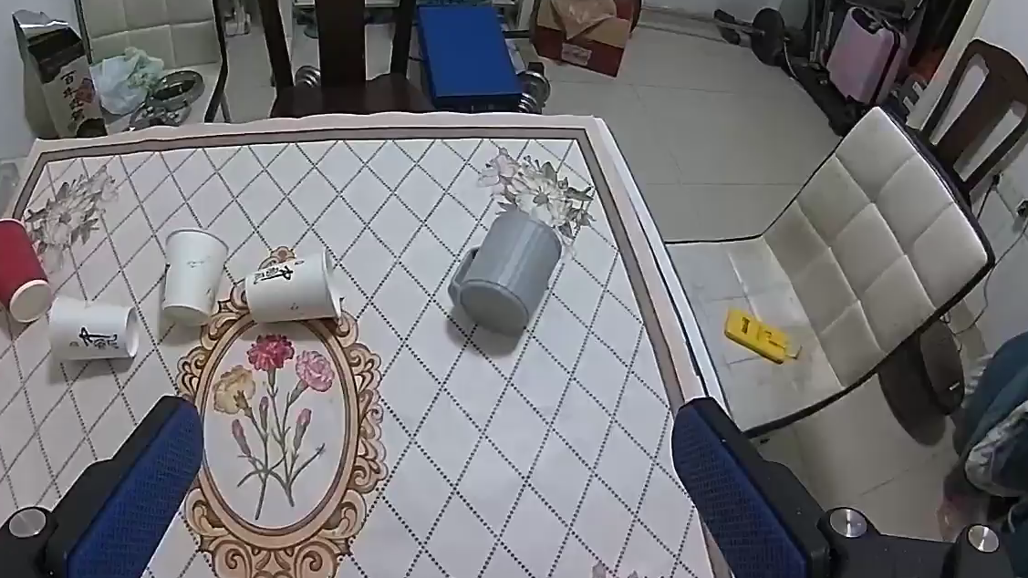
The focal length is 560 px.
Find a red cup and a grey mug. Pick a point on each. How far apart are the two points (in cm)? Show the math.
Red cup: at (3, 252), depth ≈ 51.8 cm
Grey mug: at (499, 284), depth ≈ 54.0 cm
Difference across the image ≈ 57.1 cm
Depth difference = 54.0 − 51.8 = 2.2 cm
Total distance = √(difference across the image² + depth difference²) = √(57.1² + 2.2²) = 57.1 cm
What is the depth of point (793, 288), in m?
1.008
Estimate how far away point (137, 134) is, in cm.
75.8
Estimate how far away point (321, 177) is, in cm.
72.0
